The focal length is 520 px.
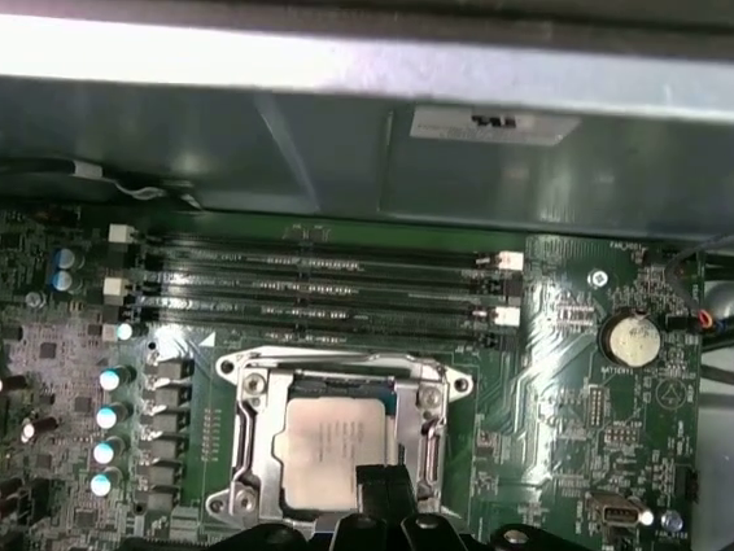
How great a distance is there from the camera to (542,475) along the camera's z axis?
0.673 feet

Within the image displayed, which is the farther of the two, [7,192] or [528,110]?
[7,192]

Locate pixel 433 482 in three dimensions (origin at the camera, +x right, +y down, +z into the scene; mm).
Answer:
(26, 81, 199)

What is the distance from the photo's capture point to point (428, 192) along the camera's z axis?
162 mm

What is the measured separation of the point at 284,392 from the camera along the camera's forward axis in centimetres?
19.8

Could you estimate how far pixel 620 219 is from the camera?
0.578 ft

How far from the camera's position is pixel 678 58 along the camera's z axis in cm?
6.0

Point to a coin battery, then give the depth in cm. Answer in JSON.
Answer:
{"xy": [630, 337], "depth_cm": 20.3}

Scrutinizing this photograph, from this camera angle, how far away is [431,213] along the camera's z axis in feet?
0.64

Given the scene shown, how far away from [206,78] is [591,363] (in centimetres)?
19.3

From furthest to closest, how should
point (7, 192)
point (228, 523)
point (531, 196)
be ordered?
point (228, 523) → point (7, 192) → point (531, 196)

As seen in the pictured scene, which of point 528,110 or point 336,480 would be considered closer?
point 528,110

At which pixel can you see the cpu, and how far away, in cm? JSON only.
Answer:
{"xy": [328, 451], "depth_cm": 19.6}

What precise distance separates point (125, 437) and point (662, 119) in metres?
0.21

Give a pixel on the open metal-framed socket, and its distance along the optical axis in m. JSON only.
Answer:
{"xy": [245, 415], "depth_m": 0.200}

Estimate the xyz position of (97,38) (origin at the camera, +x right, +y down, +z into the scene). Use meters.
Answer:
(-0.032, -0.028, 0.060)

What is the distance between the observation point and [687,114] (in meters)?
0.06

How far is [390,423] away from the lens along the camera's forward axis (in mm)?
199

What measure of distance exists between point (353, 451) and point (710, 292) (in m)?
0.17

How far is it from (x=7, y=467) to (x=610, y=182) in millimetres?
243
